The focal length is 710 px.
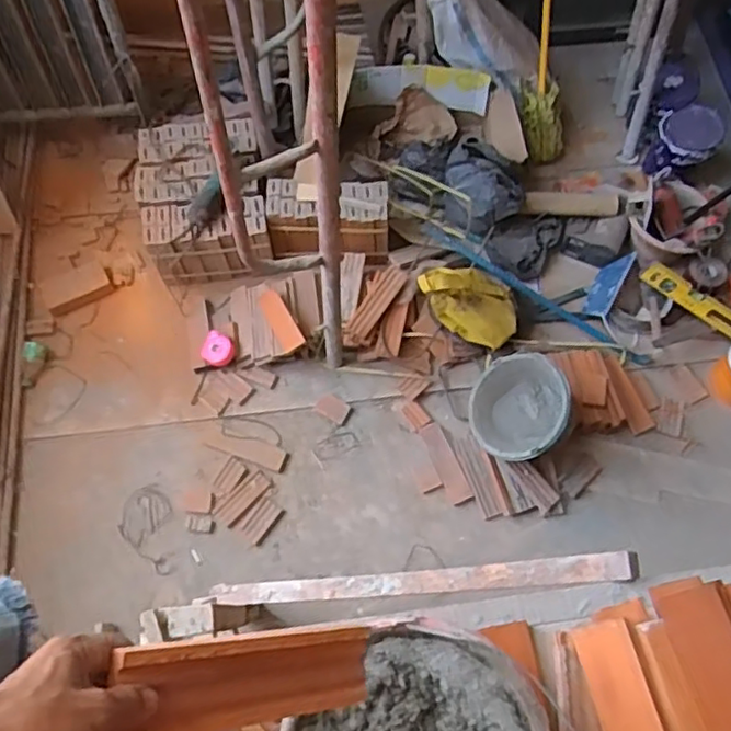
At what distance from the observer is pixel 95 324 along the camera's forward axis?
2141mm

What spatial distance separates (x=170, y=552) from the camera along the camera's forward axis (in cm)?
184.5

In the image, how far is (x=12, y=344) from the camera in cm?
207.5

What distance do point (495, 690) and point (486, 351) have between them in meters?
1.390

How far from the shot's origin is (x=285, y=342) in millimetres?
1959

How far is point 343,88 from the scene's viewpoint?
227.0cm

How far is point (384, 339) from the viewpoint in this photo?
2.012 meters

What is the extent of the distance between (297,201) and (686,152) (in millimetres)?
1179

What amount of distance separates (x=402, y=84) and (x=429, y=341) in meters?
0.858

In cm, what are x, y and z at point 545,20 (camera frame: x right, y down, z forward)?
(54.7, -105.1, 216.1)

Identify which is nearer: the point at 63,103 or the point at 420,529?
the point at 420,529

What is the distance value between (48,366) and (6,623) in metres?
1.749

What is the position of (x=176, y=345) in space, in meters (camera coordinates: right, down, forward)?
(-0.558, -0.059, 2.117)

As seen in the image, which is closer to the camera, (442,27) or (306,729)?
(306,729)

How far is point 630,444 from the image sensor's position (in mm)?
1993

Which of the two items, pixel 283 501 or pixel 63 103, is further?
pixel 63 103

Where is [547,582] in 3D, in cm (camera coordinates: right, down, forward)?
(23.8, 28.3, 92.6)

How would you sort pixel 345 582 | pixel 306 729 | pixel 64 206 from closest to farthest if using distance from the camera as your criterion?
pixel 306 729 < pixel 345 582 < pixel 64 206

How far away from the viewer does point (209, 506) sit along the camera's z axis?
189.9cm

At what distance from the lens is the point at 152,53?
8.365 feet

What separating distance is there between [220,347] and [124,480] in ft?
1.469

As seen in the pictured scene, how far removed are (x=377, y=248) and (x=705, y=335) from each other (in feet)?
3.195

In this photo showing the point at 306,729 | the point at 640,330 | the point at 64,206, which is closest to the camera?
the point at 306,729
